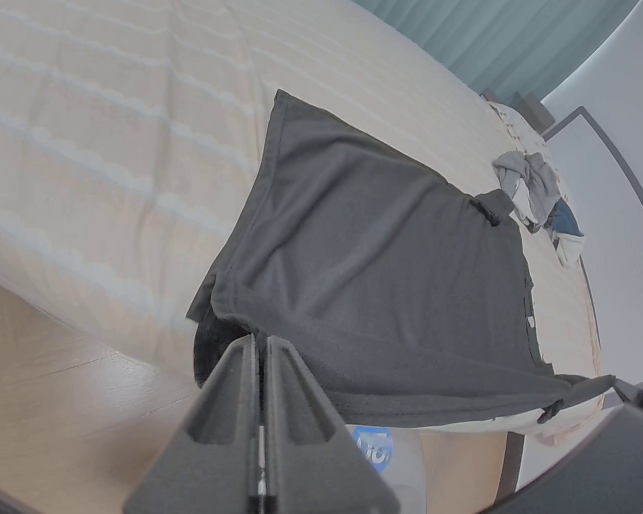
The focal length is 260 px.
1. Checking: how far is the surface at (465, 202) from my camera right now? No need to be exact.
17 inches
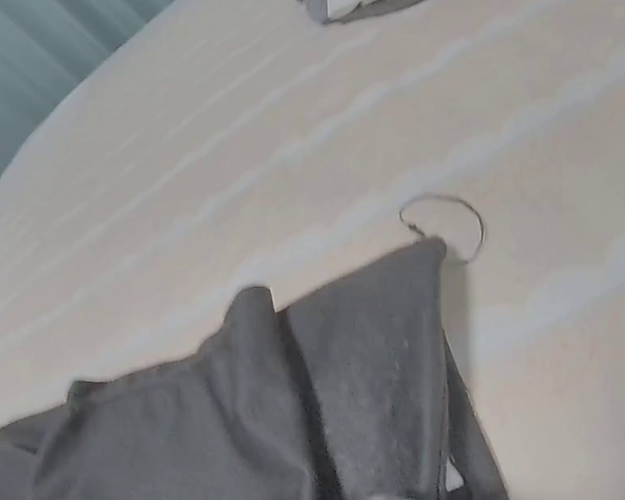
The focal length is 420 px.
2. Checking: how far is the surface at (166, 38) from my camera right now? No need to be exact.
29 inches
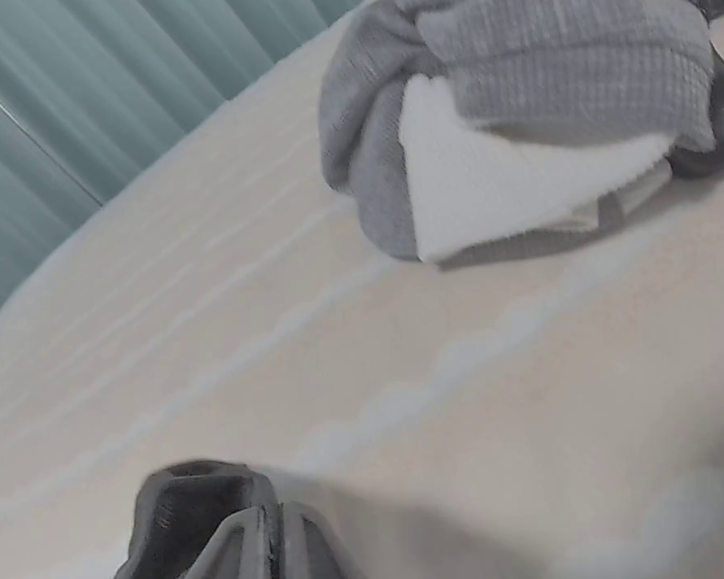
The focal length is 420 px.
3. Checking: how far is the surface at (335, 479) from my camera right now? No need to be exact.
5 inches
